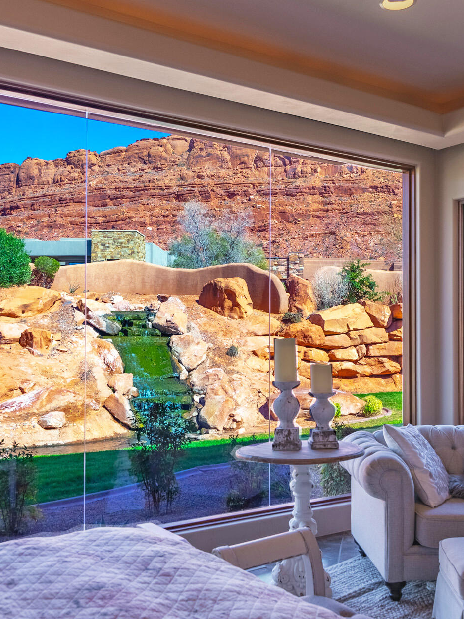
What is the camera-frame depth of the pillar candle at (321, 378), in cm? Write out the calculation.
Edges: (321, 363), (321, 393)
Actual size parallel to the image plane ≈ 15.9 cm
Size in pixels = 393 − 363 = 30 px
Focal length ≈ 660 px
Depth = focal length × actual size ÷ size in pixels = 660 × 15.9 ÷ 30 = 349.8 cm
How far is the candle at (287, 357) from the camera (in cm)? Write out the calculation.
Edges: (285, 338), (285, 381)
Actual size parallel to the image plane ≈ 23.2 cm
Size in pixels = 381 − 338 = 43 px
Depth = focal length × actual size ÷ size in pixels = 660 × 23.2 ÷ 43 = 356.1 cm
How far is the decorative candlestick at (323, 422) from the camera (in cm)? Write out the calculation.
Edges: (322, 392), (324, 448)
Actual size parallel to the image plane ≈ 30.3 cm
Size in pixels = √((324 − 322)² + (448 − 392)²) = 56 px
Depth = focal length × actual size ÷ size in pixels = 660 × 30.3 ÷ 56 = 357.1 cm
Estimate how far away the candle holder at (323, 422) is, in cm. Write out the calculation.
Edges: (321, 392), (324, 448)
Actual size parallel to the image plane ≈ 30.3 cm
Size in pixels = √((324 − 321)² + (448 − 392)²) = 56 px
Depth = focal length × actual size ÷ size in pixels = 660 × 30.3 ÷ 56 = 357.1 cm
